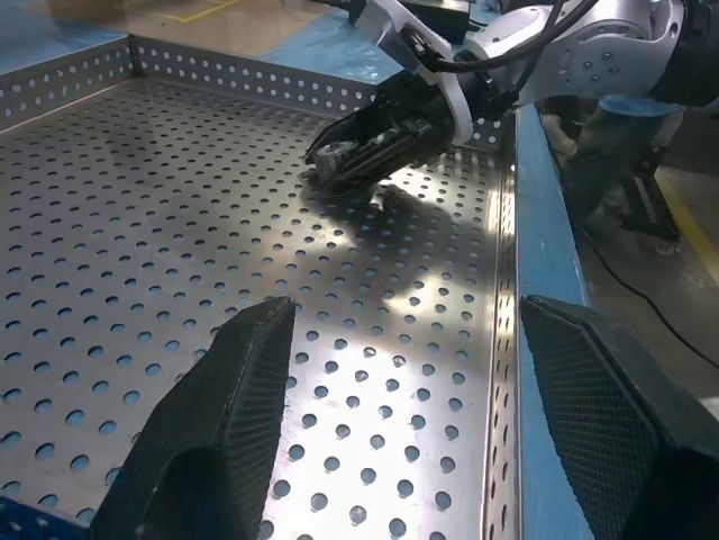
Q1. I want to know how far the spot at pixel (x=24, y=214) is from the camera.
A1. Its depth is about 26.6 cm.

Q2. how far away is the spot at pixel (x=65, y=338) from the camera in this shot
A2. The camera is 19.9 cm from the spot at pixel (x=65, y=338).

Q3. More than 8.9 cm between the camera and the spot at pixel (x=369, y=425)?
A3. Yes

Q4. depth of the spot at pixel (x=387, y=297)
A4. Estimated at 24.0 cm.

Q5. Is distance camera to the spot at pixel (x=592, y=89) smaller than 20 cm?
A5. No

